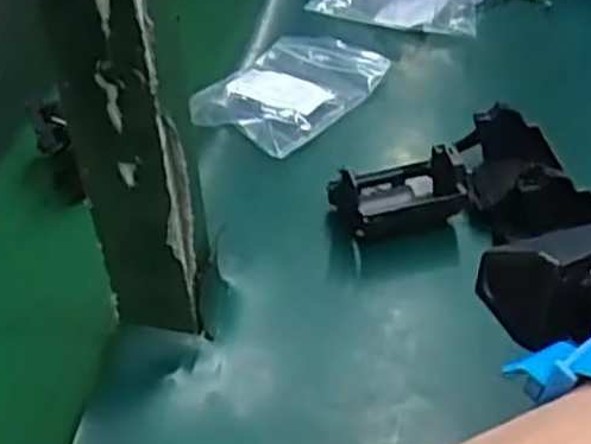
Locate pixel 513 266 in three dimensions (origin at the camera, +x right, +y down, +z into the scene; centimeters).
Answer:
(7.1, 1.5, 27.2)

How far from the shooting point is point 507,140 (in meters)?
0.53

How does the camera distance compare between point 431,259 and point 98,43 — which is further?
point 431,259

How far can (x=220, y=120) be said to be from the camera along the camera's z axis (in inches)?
22.18

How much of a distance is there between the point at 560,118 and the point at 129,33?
0.66m

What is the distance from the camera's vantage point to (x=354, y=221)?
1.525 ft

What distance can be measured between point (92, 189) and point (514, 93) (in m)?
0.55

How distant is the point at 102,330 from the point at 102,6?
0.612 ft

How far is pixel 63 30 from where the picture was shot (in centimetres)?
31.2

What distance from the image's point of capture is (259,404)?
383 millimetres

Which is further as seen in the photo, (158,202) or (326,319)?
(326,319)

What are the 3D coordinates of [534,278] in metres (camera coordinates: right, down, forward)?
(0.076, 0.018, 0.267)

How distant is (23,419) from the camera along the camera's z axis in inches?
15.40

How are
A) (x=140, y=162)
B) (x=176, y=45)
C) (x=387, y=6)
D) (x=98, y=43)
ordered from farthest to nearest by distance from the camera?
(x=176, y=45), (x=387, y=6), (x=140, y=162), (x=98, y=43)

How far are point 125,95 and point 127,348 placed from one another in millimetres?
140

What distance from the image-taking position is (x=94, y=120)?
33.6 cm

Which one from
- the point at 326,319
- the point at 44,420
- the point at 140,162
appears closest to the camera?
the point at 140,162

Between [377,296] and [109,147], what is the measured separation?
174mm

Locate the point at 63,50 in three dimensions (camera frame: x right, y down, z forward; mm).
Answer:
(-89, -66, 318)

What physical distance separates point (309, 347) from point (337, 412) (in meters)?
0.04

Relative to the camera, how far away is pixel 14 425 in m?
0.39

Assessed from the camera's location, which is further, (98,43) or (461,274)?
(461,274)

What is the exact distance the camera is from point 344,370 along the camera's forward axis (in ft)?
1.33
